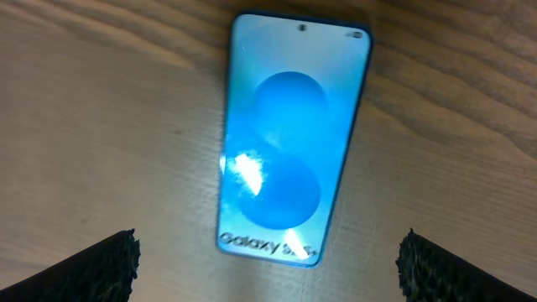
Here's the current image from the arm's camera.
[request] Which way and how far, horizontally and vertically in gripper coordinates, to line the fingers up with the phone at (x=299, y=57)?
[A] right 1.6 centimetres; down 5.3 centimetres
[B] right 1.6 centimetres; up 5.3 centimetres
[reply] B
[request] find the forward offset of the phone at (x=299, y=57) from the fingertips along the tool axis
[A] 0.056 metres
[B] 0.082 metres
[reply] B
